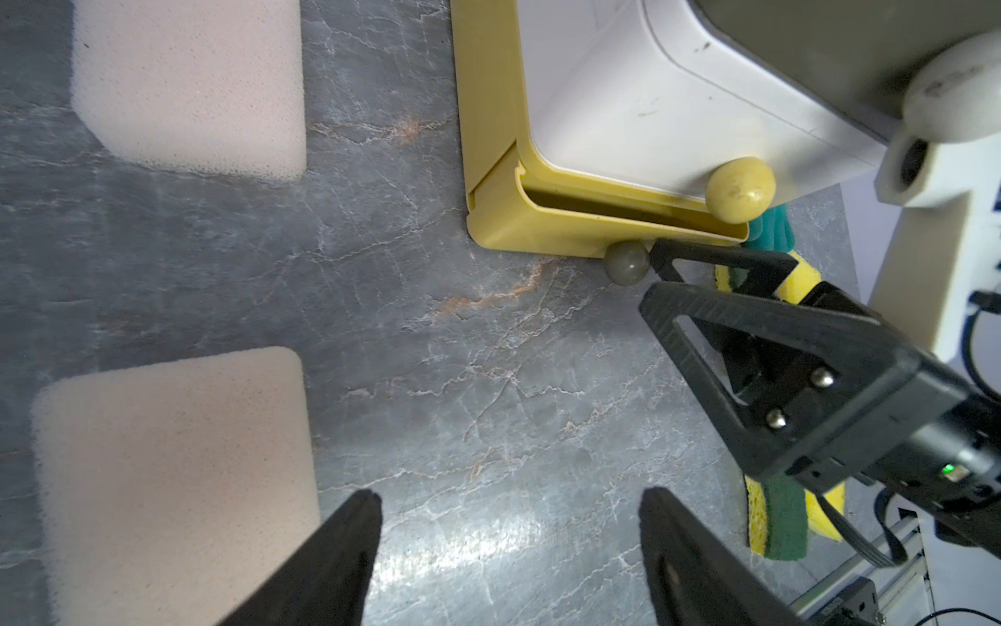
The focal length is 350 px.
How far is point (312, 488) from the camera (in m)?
0.145
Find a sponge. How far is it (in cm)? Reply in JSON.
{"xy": [175, 450], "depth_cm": 12.4}
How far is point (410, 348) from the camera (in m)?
0.189
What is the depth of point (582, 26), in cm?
12.2
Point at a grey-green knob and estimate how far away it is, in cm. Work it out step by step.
Location: (627, 257)
Opposite edges: (604, 268), (649, 259)
Span in pixels = sqrt((649 - 604)^2 + (268 - 259)^2) = 46 px
True span: about 2.8 cm
Depth = focal length * true span / span in pixels = 350 * 2.8 / 46 = 21.3 cm
